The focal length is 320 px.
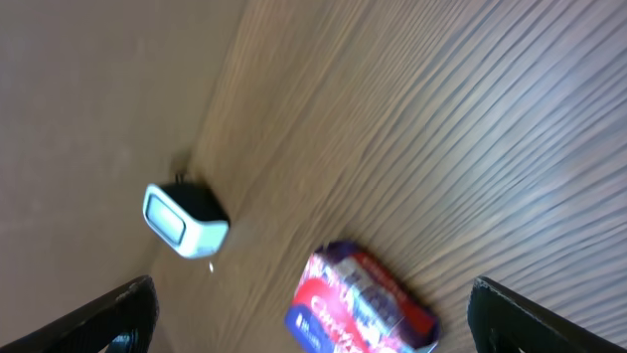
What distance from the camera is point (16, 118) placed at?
0.37m

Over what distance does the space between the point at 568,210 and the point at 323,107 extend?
0.753 feet

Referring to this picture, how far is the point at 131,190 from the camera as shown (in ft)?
1.90

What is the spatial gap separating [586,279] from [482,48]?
0.17 m

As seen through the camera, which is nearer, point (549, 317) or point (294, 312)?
point (549, 317)

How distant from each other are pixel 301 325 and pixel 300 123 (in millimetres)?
221

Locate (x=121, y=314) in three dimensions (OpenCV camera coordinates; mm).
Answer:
(-47, 34, 78)

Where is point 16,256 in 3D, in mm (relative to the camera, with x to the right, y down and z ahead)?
(-511, 137, 546)

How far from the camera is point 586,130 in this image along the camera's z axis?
20.3cm

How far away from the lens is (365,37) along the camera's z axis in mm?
301

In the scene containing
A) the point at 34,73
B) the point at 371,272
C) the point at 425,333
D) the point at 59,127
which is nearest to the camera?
the point at 425,333

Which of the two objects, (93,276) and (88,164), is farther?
(93,276)

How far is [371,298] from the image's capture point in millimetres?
279

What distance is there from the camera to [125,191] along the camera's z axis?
572 mm

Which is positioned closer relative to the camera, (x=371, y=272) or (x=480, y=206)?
(x=480, y=206)

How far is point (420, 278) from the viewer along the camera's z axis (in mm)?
297

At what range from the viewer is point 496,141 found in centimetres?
23.9

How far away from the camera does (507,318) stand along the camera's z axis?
7.7cm

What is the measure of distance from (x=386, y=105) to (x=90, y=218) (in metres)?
0.56

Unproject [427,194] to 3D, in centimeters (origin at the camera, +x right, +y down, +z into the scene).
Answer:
(9.9, 1.6, 28.1)

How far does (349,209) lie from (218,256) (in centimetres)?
31.1

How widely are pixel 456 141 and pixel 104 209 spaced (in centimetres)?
59.5

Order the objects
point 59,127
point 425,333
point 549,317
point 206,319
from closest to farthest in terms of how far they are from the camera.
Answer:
point 549,317, point 425,333, point 59,127, point 206,319
